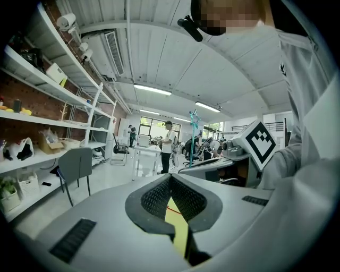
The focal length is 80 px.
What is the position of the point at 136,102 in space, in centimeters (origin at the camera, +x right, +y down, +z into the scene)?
(-188.8, -184.7, 415.4)

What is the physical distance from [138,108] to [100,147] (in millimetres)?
3266

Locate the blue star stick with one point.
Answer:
(194, 121)

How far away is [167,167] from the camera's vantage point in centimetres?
209.5

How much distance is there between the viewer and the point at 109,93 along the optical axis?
2.542 m

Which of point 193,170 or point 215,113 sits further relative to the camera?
point 215,113

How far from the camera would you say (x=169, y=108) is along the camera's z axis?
4555 millimetres

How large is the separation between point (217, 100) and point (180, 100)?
156.1 cm

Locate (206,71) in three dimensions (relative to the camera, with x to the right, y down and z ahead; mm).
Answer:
(945, -1639, 1625)

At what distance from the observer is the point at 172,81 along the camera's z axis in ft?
7.585

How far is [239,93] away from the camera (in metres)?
1.942

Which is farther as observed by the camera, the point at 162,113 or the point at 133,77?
the point at 162,113

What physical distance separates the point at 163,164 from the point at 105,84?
126.77 inches

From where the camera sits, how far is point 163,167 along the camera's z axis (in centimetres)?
211.2

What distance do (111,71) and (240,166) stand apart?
9.069ft

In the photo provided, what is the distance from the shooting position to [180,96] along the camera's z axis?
2.818m

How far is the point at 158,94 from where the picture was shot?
3.221 meters

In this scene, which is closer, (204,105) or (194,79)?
(194,79)
